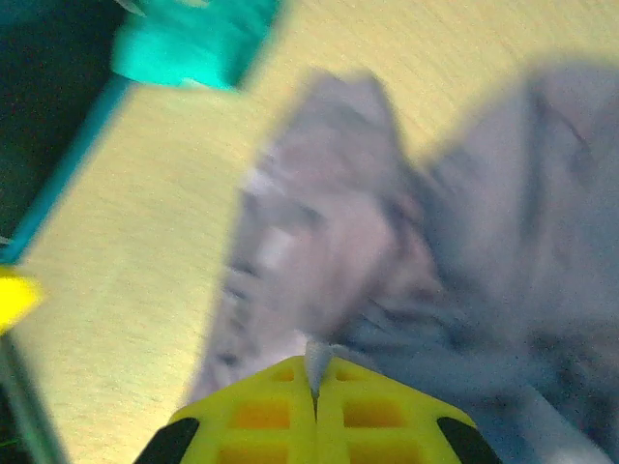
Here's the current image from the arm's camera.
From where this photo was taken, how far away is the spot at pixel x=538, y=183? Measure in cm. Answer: 23.4 centimeters.
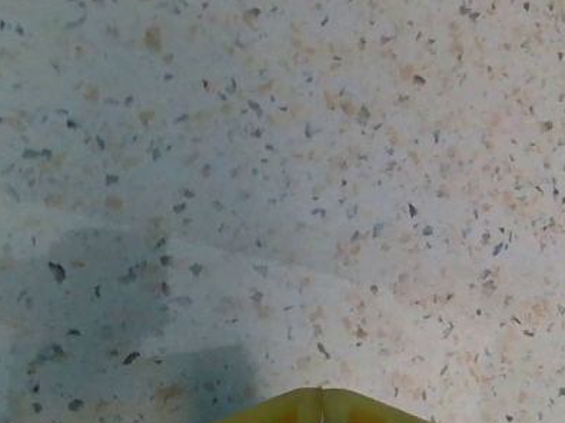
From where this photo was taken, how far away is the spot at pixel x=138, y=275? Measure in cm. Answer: 11.1 centimeters.
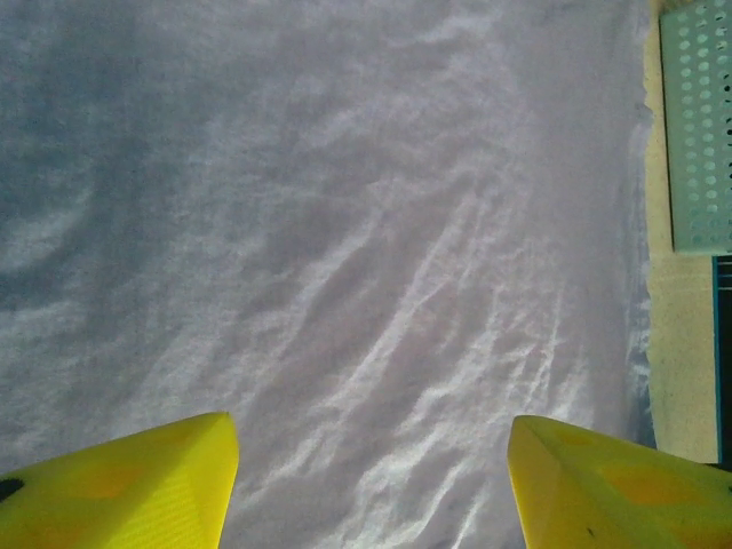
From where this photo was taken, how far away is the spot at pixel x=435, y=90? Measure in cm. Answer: 24.0 centimeters.
